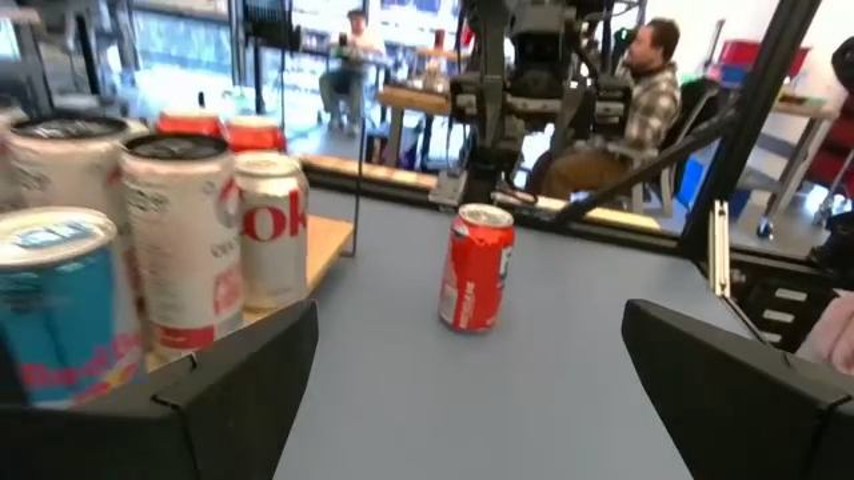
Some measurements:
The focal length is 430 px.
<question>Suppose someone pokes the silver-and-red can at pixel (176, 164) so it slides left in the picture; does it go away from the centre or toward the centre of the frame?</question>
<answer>away from the centre</answer>
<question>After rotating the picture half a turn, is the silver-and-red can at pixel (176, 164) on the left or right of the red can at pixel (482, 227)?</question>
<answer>right</answer>
